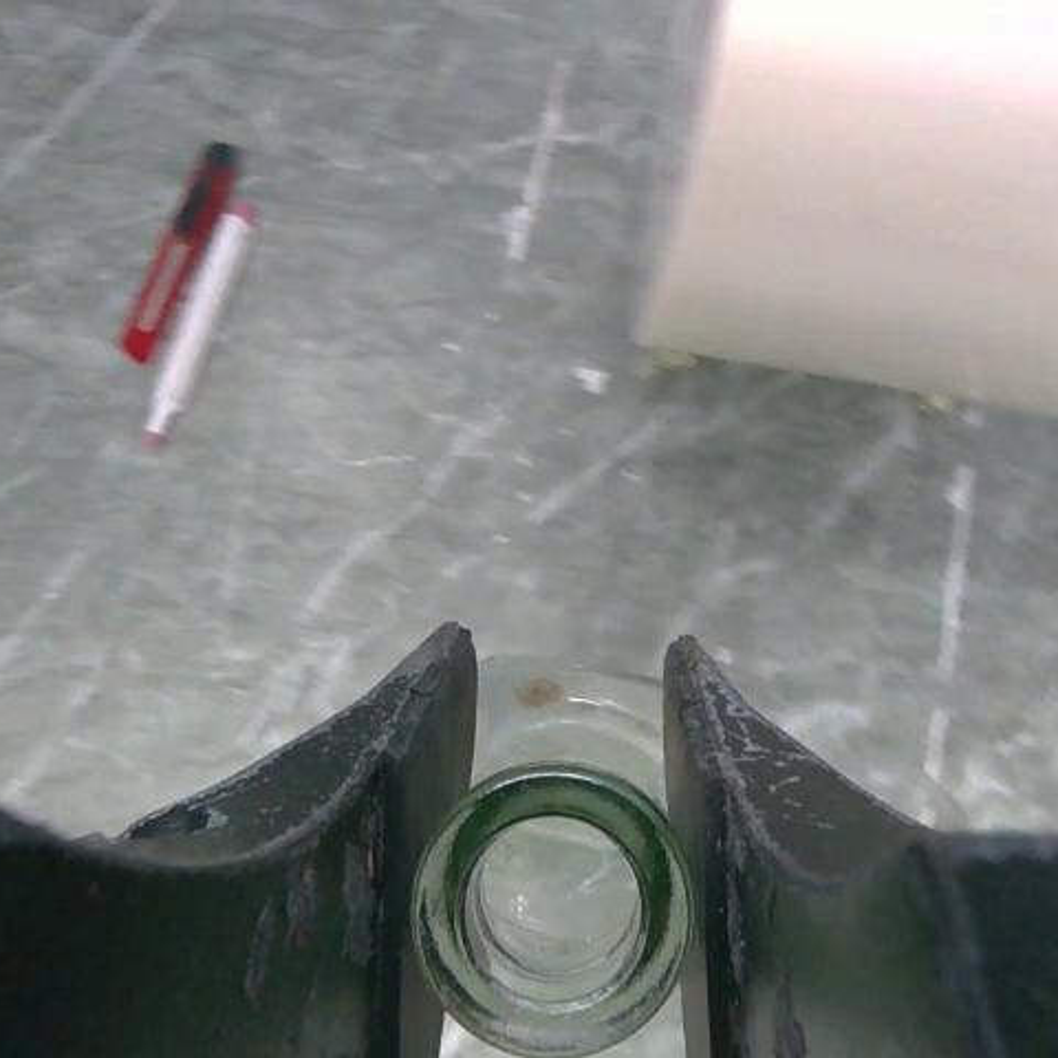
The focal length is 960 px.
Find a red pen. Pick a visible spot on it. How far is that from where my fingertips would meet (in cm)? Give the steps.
Where the fingertips would meet: at (575, 647), depth ≈ 14.9 cm
Red pen: at (210, 181), depth ≈ 41.2 cm
Ahead = object depth - fingertip depth = 41.2 - 14.9 = 26.3 cm
Right of the fingertips ≈ -17.0 cm
Down from the fingertips ≈ -17.1 cm
Total distance = sqrt(ahead^2 + right^2 + down^2) = sqrt(26.3^2 + (-17.0)^2 + (-17.1)^2) = 35.7 cm
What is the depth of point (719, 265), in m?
0.269
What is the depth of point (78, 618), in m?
0.383
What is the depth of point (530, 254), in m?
0.433
